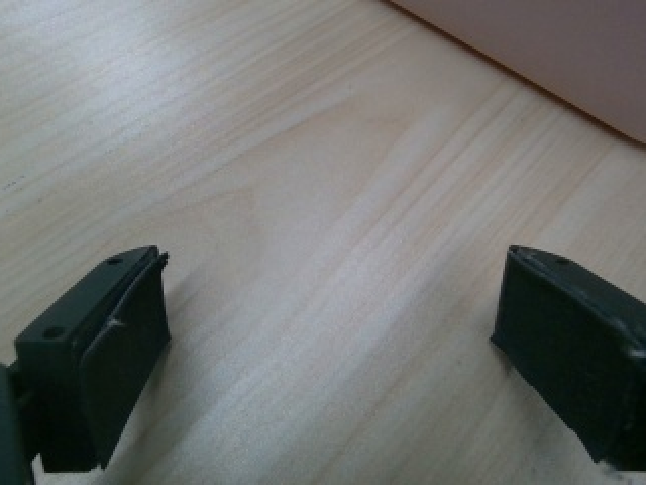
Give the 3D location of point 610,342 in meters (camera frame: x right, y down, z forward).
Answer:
(0.042, 0.015, 0.067)

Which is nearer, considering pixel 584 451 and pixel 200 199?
pixel 584 451

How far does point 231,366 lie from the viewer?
9.9 centimetres

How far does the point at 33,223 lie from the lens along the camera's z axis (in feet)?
0.37

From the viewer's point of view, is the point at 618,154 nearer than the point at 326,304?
No

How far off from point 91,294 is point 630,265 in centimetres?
13.0

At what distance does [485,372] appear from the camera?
104 mm

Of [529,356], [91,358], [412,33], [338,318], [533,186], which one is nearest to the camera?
[91,358]

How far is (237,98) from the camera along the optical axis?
0.462 ft

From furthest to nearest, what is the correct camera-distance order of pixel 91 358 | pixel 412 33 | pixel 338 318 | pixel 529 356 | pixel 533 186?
pixel 412 33 > pixel 533 186 > pixel 338 318 > pixel 529 356 > pixel 91 358

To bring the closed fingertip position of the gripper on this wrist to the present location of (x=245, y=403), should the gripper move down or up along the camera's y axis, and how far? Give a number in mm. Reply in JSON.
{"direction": "down", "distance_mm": 28}

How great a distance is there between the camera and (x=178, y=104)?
13.7 cm

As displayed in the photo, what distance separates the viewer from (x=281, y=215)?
120 mm

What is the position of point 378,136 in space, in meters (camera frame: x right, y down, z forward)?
(0.017, -0.033, 0.137)

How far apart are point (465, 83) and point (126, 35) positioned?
4.74 inches

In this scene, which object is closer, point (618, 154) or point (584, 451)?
point (584, 451)

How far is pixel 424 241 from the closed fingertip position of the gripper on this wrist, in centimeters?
2.8

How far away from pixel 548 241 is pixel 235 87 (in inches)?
4.14

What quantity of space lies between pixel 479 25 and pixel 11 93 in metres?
0.15

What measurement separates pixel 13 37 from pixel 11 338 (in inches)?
4.51

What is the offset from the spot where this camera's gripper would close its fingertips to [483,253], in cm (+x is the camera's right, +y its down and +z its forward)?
(4.2, -0.5, 0.6)

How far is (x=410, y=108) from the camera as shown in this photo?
144 mm

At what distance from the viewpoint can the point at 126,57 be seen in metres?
0.15

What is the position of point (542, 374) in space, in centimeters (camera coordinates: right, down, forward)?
(3.9, 2.4, 8.2)

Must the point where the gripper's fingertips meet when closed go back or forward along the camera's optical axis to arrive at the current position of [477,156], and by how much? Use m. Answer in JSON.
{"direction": "forward", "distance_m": 0.023}

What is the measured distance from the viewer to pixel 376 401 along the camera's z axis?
0.10m

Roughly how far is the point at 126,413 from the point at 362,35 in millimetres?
145
